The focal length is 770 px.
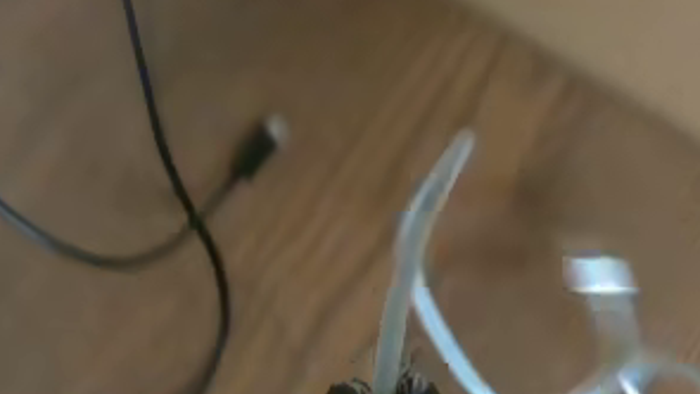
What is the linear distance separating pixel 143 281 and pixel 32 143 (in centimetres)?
10.8

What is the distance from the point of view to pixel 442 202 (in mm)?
385

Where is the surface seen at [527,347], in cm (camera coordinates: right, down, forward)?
(8.3, 7.0, 36.0)

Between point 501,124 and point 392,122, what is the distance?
5.6 centimetres

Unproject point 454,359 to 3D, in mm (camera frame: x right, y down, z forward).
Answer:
(49, 76, 363)

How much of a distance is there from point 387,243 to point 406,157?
4.6 cm

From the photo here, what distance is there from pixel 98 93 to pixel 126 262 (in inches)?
3.96

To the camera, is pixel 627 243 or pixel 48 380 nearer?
pixel 627 243

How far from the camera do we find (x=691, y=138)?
14.74 inches

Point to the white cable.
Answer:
(435, 323)

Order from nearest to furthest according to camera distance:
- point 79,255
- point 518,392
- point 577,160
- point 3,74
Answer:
1. point 518,392
2. point 577,160
3. point 79,255
4. point 3,74

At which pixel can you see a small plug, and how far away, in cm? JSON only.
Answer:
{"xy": [596, 271], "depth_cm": 36.5}

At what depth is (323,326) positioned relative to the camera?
0.378 m

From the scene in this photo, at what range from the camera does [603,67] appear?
37.4 cm

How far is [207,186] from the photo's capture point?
0.409m

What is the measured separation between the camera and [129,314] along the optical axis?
39.6 centimetres

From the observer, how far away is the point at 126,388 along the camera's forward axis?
38.5 centimetres

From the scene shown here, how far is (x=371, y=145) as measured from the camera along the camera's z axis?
1.313 feet

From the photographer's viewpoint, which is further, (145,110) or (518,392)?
(145,110)
